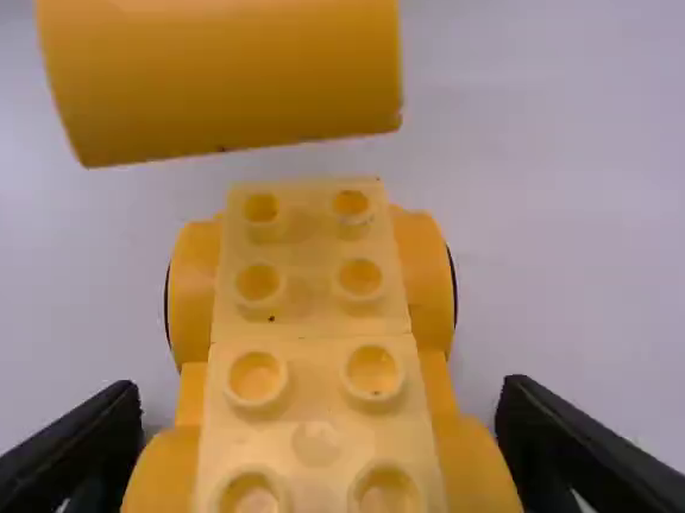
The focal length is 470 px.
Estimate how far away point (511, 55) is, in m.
0.211
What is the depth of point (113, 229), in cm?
14.4
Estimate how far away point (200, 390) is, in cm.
8.2
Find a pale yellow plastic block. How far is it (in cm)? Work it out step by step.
Pixel: (319, 423)
Opposite edges: (203, 425), (429, 422)
Size in pixels = √((429 - 203)² + (425 - 422)²) = 226 px
Real size ≈ 3.1 cm
Distance from the camera = focal length × real size / size in pixels = 470 × 3.1 / 226 = 6.4 cm
